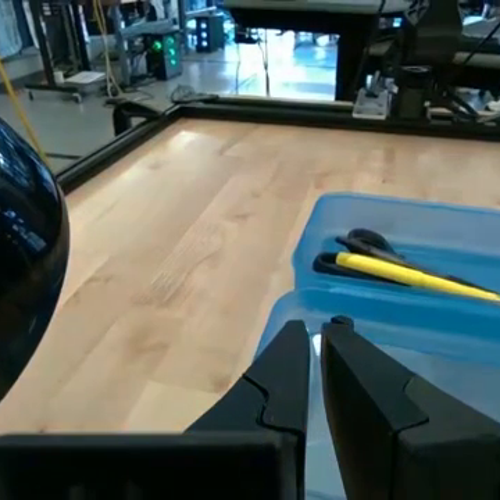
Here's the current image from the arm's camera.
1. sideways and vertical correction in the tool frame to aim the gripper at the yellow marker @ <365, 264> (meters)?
It's 0.064 m to the right and 0.067 m down.
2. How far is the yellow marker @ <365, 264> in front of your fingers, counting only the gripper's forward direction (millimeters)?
About 219 mm along the axis.
